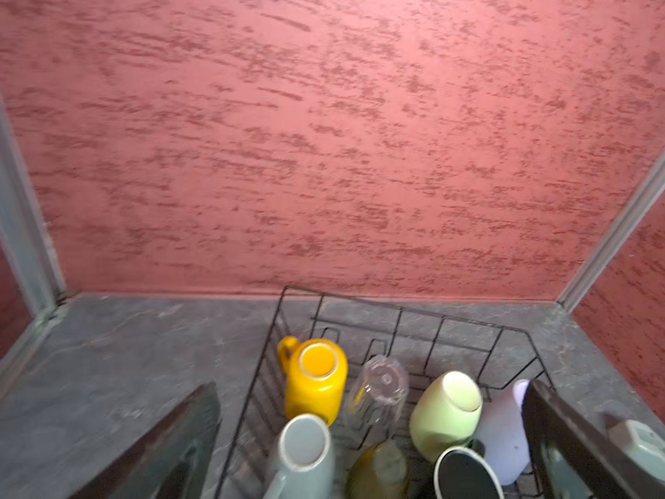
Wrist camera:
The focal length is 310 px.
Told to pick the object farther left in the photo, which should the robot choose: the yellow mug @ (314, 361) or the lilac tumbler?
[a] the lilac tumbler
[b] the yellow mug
b
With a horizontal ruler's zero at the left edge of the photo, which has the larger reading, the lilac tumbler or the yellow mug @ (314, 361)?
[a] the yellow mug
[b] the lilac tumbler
b
